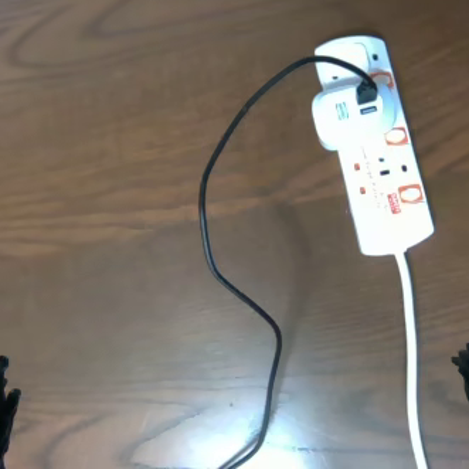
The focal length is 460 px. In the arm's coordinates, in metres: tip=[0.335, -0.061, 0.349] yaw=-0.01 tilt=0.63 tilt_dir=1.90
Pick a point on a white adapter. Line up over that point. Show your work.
White adapter: pixel (360, 119)
Going straight down, the gripper lands at: (308, 307)
Error right in the picture ≈ 0.050 m
Error up in the picture ≈ 0.161 m
Picture right, in the arm's axes = (cos(yaw), sin(yaw)) = (cos(-0.01), sin(-0.01)) = (1.000, -0.010)
Picture up, in the arm's axes = (-sin(yaw), cos(yaw)) = (0.010, 1.000)
Move = error right × picture right + error up × picture up = 0.050 × (1.000, -0.010) + 0.161 × (0.010, 1.000) = (0.052, 0.161) m
New position = tip + move = (0.335, -0.061) + (0.052, 0.161) = (0.387, 0.100) m
Distance to move = √(0.052² + 0.161²) = 0.169 m
Lined up already (within 0.02 m)? 0.169 ≥ 0.02, so no
